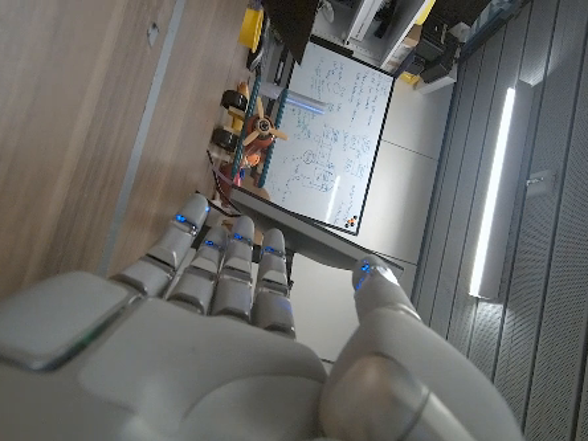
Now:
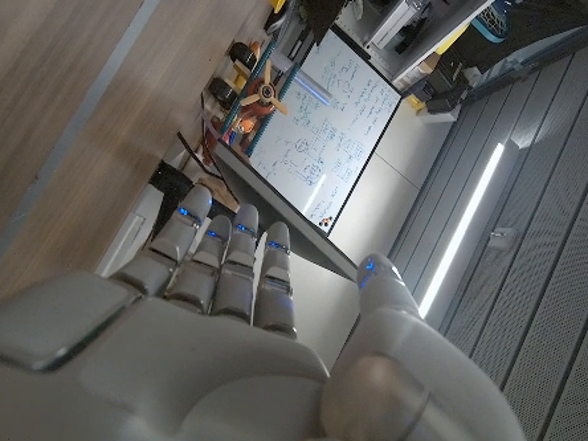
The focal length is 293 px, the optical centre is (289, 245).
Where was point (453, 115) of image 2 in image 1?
[452, 77]
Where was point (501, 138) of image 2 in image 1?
[509, 82]
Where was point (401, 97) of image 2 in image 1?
[394, 78]
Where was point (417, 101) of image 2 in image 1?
[411, 76]
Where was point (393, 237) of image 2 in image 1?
[424, 216]
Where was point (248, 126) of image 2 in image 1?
[254, 159]
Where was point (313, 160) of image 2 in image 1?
[323, 167]
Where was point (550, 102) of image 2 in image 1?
[552, 29]
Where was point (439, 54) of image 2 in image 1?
[420, 25]
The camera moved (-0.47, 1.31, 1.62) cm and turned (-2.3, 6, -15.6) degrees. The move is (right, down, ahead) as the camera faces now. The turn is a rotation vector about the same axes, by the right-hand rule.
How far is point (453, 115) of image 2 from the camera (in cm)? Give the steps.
Match in image 1: (452, 77)
Lens distortion: small, but non-square pixels can throw off triangulation
Depth ≈ 247.0 cm
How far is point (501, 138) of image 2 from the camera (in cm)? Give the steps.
Match in image 1: (509, 82)
Lens distortion: small, but non-square pixels can throw off triangulation
Depth ≈ 211.3 cm
